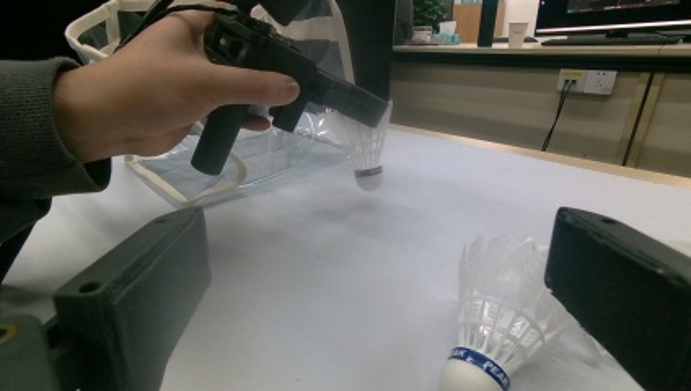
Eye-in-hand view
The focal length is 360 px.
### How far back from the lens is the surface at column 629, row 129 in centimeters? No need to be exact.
121

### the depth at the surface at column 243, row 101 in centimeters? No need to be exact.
22

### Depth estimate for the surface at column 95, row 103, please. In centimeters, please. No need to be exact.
19

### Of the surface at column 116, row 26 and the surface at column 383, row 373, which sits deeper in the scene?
surface at column 116, row 26

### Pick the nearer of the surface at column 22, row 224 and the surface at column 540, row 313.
surface at column 540, row 313

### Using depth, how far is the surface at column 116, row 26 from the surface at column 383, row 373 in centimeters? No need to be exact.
41

